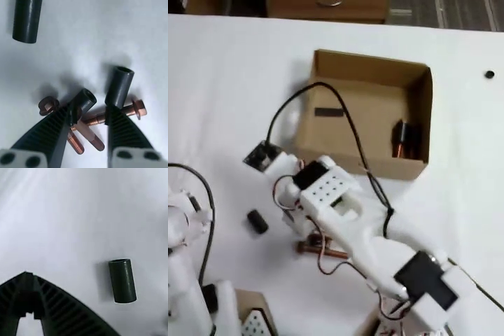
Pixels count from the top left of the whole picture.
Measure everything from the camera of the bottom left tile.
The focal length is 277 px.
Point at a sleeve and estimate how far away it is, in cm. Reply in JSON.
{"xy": [121, 281], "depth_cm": 22.2}
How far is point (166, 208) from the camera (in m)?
0.243
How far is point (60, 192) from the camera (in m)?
0.236
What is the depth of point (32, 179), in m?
0.234
